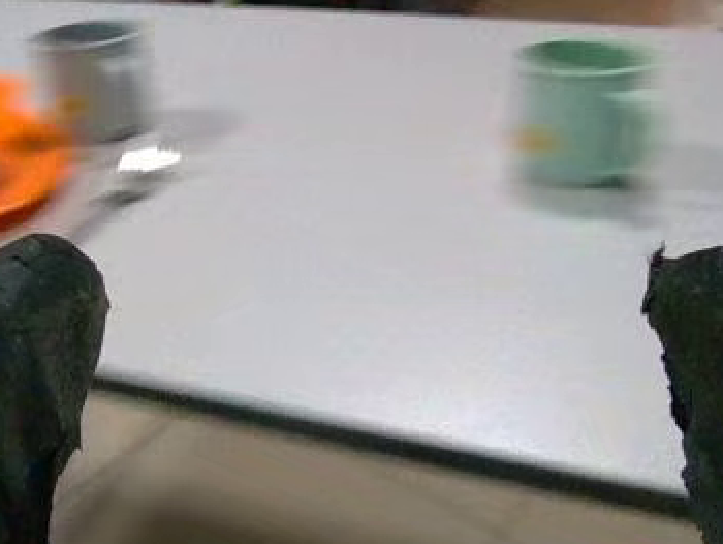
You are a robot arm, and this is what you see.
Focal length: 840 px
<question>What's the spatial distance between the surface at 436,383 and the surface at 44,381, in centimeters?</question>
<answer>30.3 centimeters</answer>
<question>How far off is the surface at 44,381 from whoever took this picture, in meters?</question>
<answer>0.079 meters</answer>
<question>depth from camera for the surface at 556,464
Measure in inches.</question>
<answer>13.1 inches</answer>
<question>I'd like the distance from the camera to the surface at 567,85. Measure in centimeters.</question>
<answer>49.4 centimeters</answer>
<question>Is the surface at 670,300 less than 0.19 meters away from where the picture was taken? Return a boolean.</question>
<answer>true</answer>
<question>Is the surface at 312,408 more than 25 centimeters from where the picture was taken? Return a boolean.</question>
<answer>true</answer>
